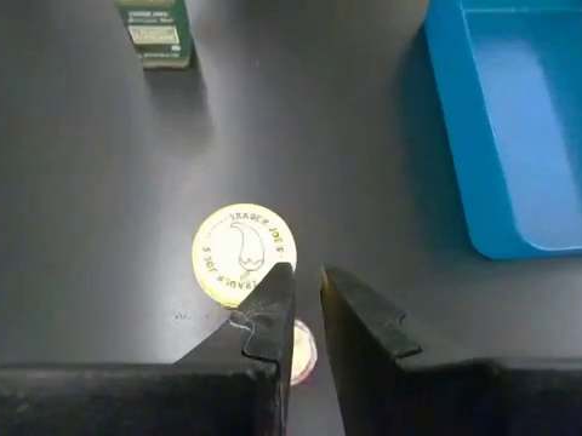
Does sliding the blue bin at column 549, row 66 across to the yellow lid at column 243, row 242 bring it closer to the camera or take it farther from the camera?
Closer.
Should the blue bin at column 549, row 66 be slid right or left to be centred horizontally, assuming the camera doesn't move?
Left.
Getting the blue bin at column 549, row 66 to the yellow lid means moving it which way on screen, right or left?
Left.
